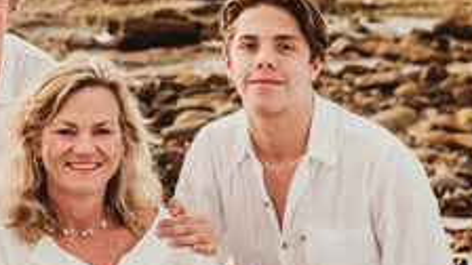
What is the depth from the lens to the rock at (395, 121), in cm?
1045.3
